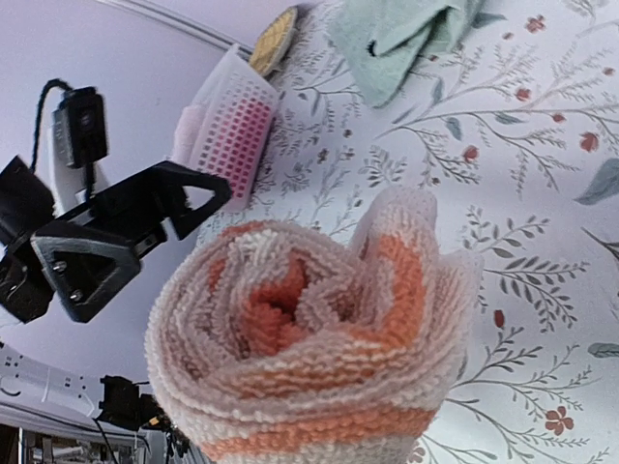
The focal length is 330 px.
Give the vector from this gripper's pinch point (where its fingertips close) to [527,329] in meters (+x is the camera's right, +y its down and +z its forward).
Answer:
(0.105, -0.003, 0.040)

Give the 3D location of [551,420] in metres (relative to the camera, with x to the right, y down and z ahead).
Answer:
(0.111, 0.088, 0.106)

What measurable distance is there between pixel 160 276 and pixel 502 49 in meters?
0.74

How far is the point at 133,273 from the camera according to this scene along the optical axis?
6.07 inches

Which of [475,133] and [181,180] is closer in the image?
[475,133]

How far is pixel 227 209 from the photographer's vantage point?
1.466 ft

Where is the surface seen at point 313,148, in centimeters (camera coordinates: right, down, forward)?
(0.3, -8.9, 35.4)

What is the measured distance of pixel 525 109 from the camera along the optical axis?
159 millimetres

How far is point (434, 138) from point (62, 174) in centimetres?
26.8

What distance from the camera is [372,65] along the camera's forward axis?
27.8cm

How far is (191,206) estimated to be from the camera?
0.27 metres

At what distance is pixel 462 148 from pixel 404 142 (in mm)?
55

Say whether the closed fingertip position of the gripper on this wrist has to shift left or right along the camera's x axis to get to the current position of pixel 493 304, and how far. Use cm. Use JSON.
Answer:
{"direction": "right", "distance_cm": 9.5}

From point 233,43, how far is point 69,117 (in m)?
0.65

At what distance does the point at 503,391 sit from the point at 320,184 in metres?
0.25

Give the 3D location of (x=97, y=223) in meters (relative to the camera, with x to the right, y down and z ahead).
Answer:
(-0.159, -0.004, 0.211)

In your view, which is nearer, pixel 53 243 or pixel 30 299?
pixel 53 243

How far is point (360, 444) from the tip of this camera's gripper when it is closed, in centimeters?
4.5

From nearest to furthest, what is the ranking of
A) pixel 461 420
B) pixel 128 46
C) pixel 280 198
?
pixel 461 420, pixel 280 198, pixel 128 46

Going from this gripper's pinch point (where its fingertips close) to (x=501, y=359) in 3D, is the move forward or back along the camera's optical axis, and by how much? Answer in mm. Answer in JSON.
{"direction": "forward", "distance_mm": 46}

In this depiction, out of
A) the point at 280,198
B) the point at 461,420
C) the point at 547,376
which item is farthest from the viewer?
the point at 280,198

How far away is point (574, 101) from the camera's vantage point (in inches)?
5.22

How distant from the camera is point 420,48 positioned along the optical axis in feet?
0.80

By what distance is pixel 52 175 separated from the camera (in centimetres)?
18.5

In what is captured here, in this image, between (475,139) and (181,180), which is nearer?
(475,139)

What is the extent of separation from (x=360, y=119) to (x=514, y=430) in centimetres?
27.5

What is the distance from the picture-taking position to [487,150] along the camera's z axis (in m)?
0.18
